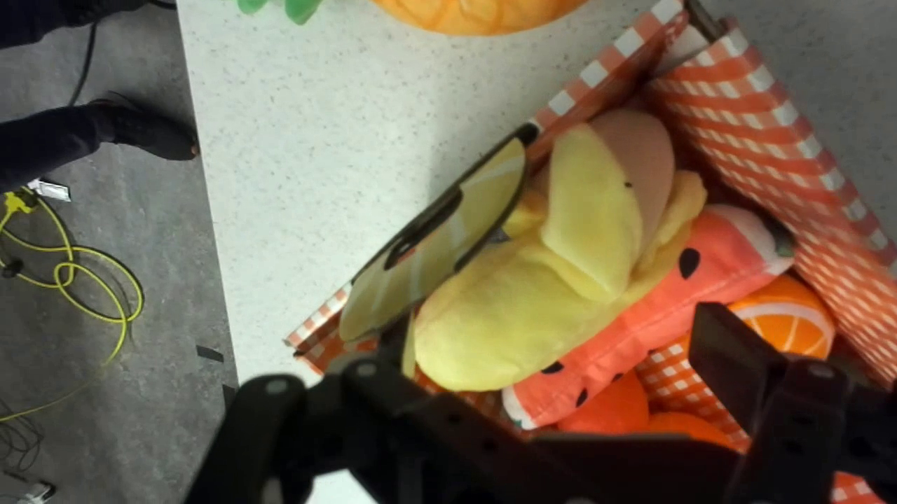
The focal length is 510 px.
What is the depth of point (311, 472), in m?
0.114
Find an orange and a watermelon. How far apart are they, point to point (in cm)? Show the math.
Orange: at (789, 318), depth ≈ 20.3 cm
Watermelon: at (652, 320), depth ≈ 20.5 cm
Difference in the image plane ≈ 5.3 cm
Depth difference = 20.5 − 20.3 = 0.2 cm
Total distance = √(difference in the image plane² + depth difference²) = √(5.3² + 0.2²) = 5.3 cm
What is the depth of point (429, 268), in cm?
13.1
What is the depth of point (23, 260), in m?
1.712
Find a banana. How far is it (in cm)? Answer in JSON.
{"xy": [504, 314], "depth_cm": 17.1}
